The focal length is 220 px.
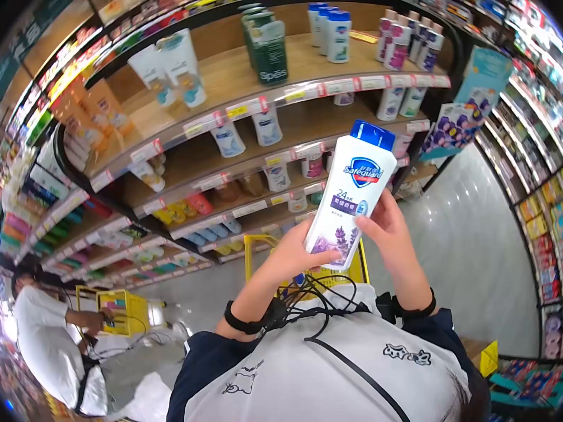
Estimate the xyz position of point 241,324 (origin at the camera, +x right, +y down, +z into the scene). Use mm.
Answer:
(-69, 190, 323)

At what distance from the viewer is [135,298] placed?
1061 mm

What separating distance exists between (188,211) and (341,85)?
2.391ft

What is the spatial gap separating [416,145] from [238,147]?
74.4cm

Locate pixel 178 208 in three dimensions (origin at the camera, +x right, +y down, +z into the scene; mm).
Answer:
(-406, -12, 783)

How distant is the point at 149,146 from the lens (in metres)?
0.445

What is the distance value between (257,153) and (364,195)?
47.2 cm

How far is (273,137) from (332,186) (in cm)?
43.5

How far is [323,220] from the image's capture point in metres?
0.277

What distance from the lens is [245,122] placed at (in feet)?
2.134

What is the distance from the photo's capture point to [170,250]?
1.129 m

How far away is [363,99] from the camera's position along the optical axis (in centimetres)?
67.8

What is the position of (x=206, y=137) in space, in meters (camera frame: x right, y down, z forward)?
(-0.241, -0.238, 0.638)

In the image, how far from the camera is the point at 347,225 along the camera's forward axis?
10.46 inches

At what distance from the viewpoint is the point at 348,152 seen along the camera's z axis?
0.786 feet

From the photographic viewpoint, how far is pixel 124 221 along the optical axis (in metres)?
0.666

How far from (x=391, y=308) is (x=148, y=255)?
1.261m
